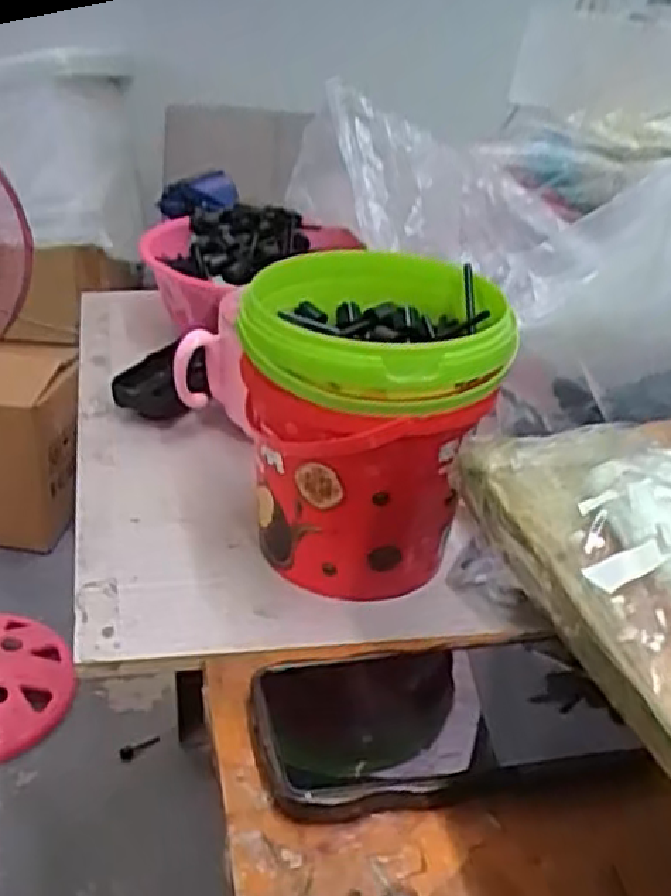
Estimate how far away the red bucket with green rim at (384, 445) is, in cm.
49.9
